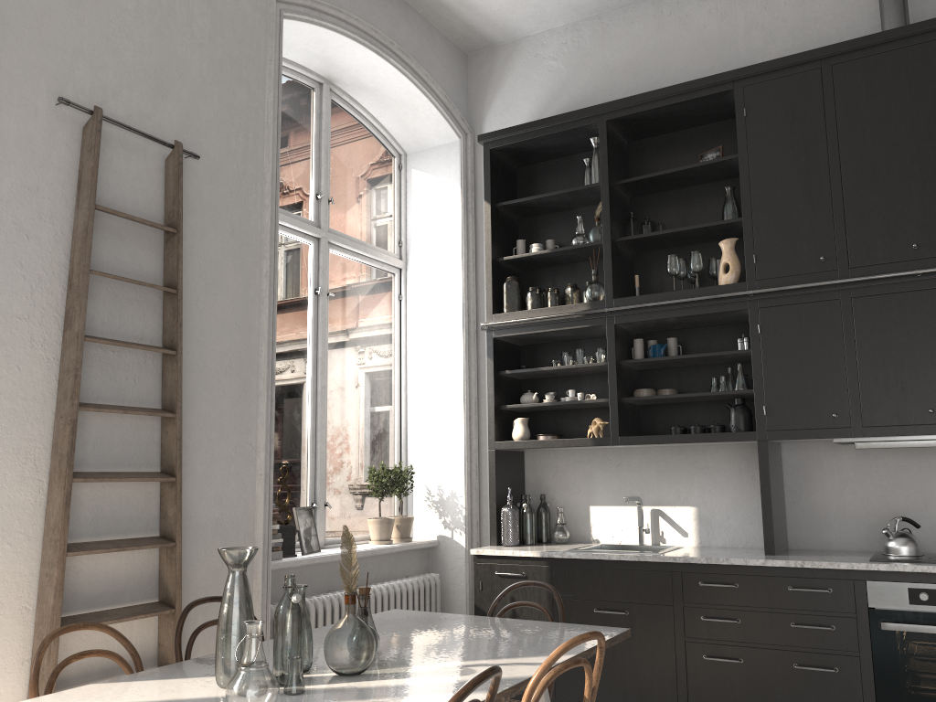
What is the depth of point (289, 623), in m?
2.314
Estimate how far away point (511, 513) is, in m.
4.867
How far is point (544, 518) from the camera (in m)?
5.066
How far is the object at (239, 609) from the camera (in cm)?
233.5
